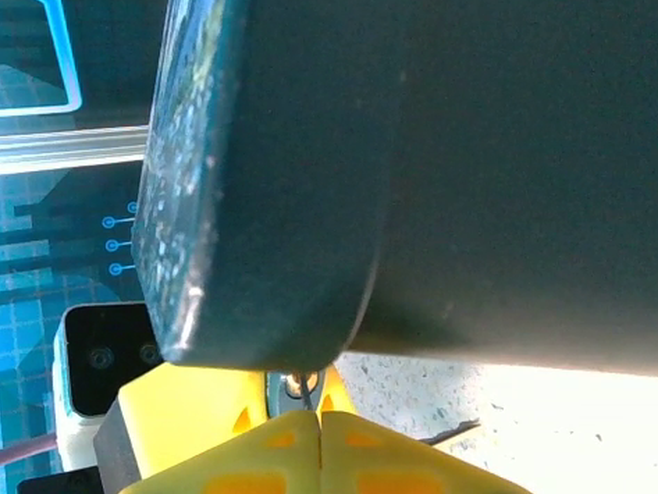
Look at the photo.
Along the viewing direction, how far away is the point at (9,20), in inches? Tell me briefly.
That's 22.2 inches.
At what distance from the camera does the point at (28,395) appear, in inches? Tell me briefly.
Its depth is about 27.6 inches.
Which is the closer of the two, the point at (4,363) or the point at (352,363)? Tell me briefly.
the point at (352,363)
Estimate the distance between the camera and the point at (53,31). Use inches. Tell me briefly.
The camera is 23.4 inches from the point at (53,31).
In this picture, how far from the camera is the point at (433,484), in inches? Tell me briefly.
Approximately 2.8 inches.
